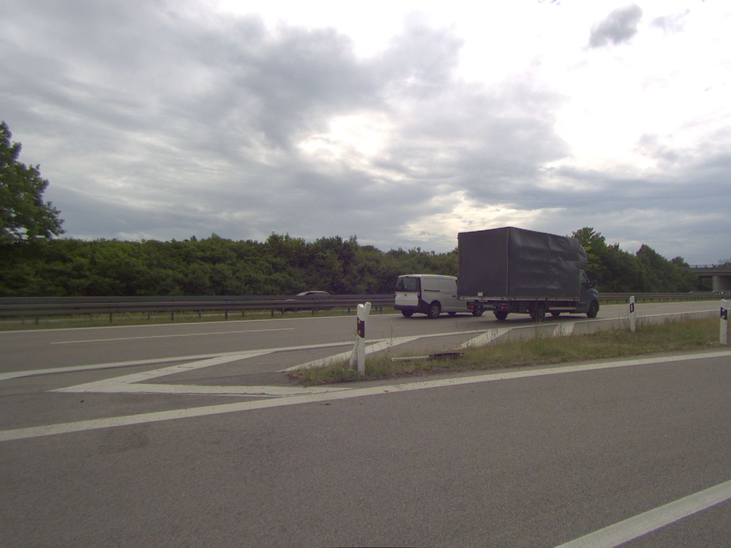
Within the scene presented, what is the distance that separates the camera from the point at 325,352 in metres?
8.55

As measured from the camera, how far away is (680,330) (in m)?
12.5

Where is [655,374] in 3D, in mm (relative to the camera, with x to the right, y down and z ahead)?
(4586, 1529, 6969)

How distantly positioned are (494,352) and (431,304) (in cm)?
1062

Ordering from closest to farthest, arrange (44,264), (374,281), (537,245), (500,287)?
(500,287)
(537,245)
(374,281)
(44,264)

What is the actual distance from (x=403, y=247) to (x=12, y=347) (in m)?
68.8

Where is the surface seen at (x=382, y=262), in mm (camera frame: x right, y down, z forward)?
(1803, -1172, 47939)

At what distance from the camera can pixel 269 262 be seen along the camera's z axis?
134ft

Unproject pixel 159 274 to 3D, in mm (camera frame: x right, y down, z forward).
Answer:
(-15102, 36, 33467)

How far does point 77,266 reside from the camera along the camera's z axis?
31.7m

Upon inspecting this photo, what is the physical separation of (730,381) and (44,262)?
36.2 m

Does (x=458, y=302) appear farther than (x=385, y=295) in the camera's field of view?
No

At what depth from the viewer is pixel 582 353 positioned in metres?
8.58

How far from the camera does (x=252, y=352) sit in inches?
348

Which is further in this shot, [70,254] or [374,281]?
[70,254]

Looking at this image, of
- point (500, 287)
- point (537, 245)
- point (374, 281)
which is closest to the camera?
point (500, 287)

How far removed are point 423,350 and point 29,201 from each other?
107ft

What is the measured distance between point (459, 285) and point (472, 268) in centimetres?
75

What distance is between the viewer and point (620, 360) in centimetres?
809

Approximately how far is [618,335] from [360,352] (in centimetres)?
740

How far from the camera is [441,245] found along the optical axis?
16.0 m

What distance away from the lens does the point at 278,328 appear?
1310 centimetres

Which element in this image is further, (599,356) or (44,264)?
(44,264)
